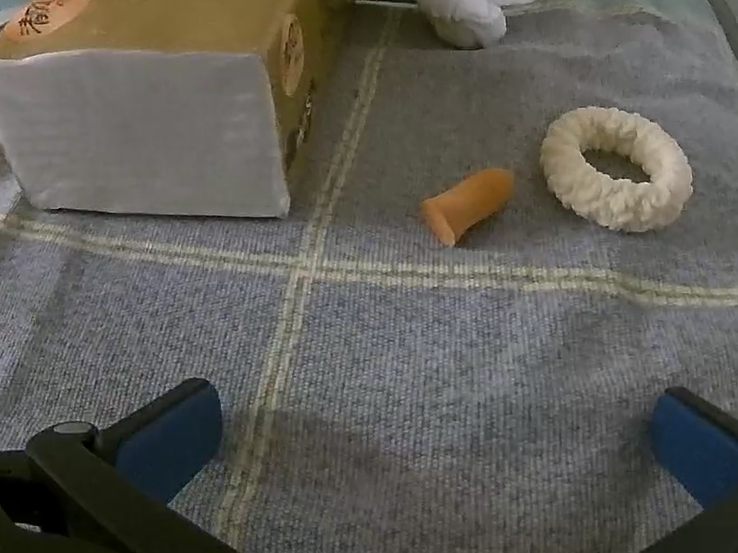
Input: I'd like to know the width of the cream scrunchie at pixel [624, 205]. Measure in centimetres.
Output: Approximately 4.6 centimetres
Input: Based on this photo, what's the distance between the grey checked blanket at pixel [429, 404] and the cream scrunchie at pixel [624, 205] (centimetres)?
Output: Approximately 7.7 centimetres
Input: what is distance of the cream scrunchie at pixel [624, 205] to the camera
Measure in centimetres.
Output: Approximately 18.1 centimetres
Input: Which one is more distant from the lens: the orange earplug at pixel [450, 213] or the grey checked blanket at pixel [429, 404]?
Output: The orange earplug
